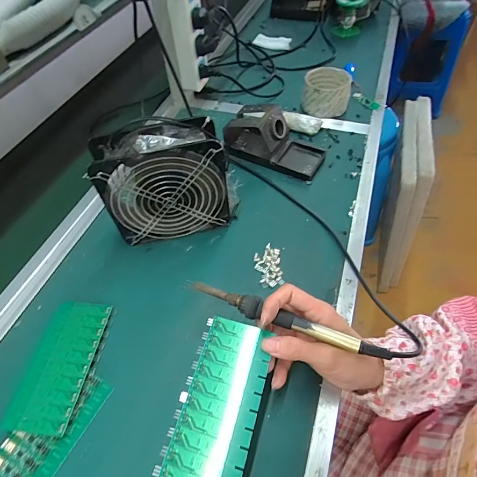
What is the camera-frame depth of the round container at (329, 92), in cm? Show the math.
Edges: (327, 66), (327, 118)
Actual size across the line of sight ~ 9.8 cm
Size in the image = 118 - 66 = 52 px
Focal length ~ 330 px
Distance = focal length * actual size / size in the image = 330 * 9.8 / 52 = 62.2 cm
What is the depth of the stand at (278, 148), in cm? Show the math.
Edges: (226, 124), (324, 159)
Actual size across the line of sight ~ 17.0 cm
Size in the image = sqrt((324 - 226)**2 + (159 - 124)**2) = 104 px
Distance = focal length * actual size / size in the image = 330 * 17.0 / 104 = 53.9 cm
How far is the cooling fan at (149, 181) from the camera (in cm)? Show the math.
Edges: (84, 176), (225, 176)
Actual size across the line of sight ~ 18.0 cm
Size in the image = 225 - 84 = 141 px
Distance = focal length * actual size / size in the image = 330 * 18.0 / 141 = 42.1 cm
